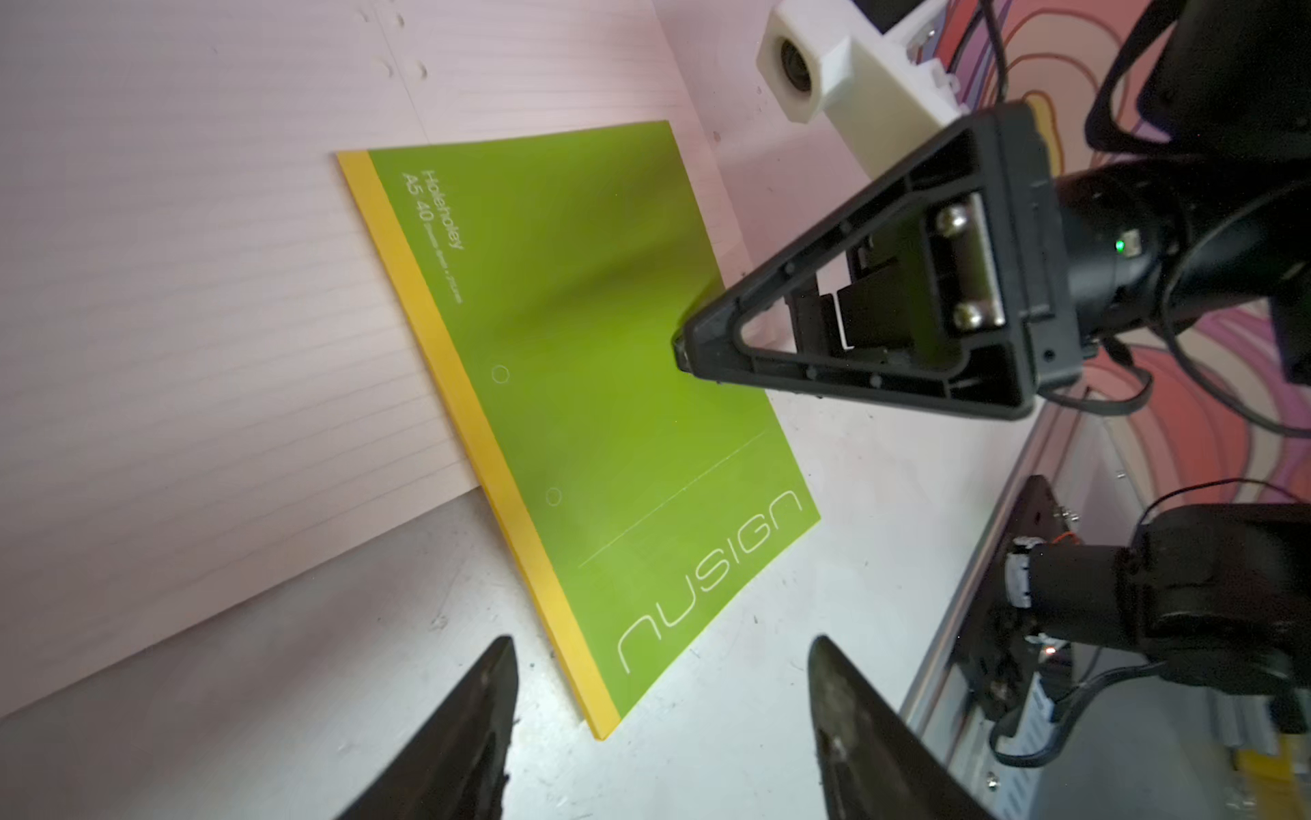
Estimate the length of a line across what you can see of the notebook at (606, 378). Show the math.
True span ≈ 21.3 cm
Opposite edges: (502, 140), (711, 617)
Apparent span = √((711 − 502)² + (617 − 140)²) = 521 px
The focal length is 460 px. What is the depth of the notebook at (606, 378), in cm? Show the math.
Distance = focal length × true span / apparent span = 460 × 21.3 / 521 = 18.8 cm
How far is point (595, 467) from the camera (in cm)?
18.7
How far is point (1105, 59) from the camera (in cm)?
40.1
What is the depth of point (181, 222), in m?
0.137
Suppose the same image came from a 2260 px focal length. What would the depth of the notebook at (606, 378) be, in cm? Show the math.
Distance = focal length × true span / apparent span = 2260 × 21.3 / 521 = 92.4 cm
